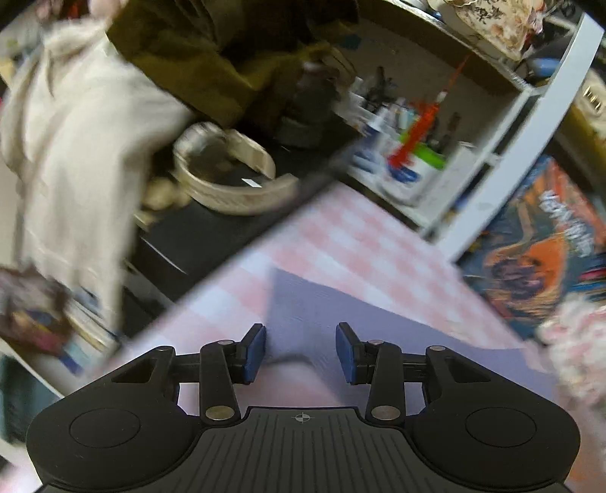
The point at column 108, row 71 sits 16.2 centimeters from the camera.
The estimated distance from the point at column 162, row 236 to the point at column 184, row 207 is 2.9 centimeters.
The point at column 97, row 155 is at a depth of 15.2 centimeters.
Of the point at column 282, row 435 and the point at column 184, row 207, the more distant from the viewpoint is the point at column 184, row 207.
